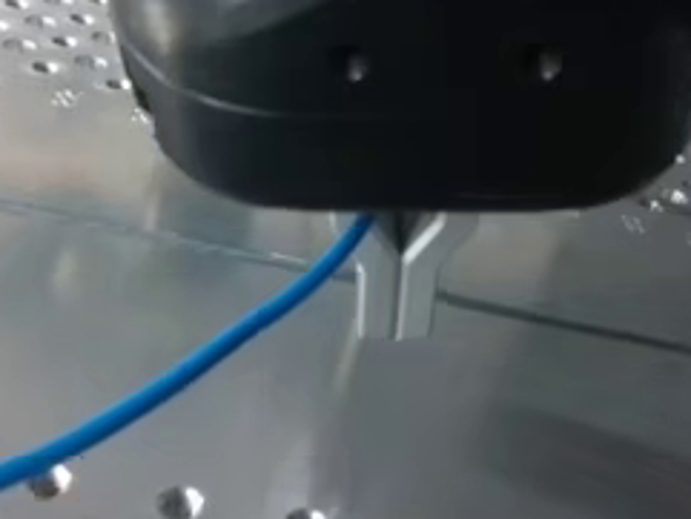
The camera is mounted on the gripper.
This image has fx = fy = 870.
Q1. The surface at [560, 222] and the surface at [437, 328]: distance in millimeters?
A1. 71 millimetres

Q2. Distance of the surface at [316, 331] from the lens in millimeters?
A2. 176 millimetres

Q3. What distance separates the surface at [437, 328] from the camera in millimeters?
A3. 187 millimetres

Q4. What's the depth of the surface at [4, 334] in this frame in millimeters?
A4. 153 millimetres

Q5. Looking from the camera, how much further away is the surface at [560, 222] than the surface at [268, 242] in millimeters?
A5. 43 millimetres

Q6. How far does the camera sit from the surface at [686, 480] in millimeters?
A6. 167 millimetres

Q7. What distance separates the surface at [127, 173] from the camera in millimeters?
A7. 207 millimetres

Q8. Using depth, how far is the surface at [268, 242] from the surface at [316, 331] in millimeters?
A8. 31 millimetres

